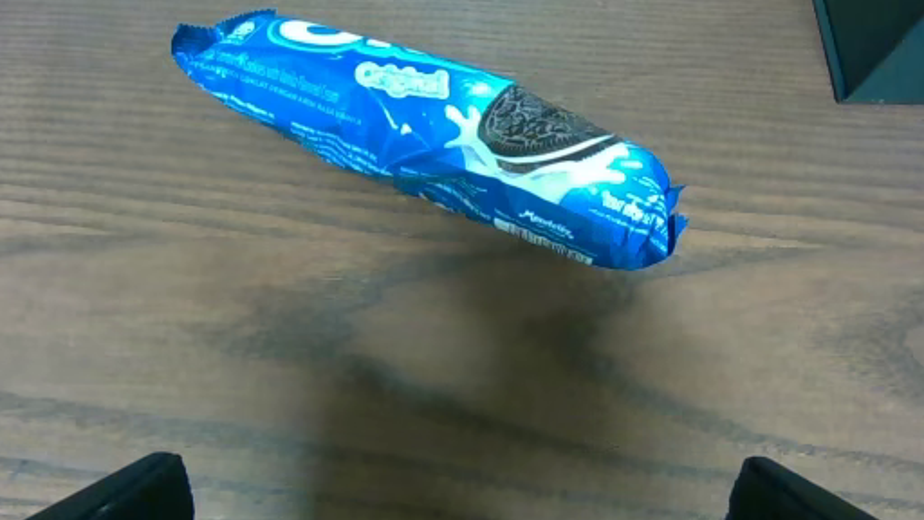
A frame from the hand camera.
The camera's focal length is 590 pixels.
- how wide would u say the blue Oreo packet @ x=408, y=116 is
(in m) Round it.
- 0.05 m
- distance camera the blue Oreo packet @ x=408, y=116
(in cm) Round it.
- 19 cm
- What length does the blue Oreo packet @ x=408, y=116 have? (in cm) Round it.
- 18 cm
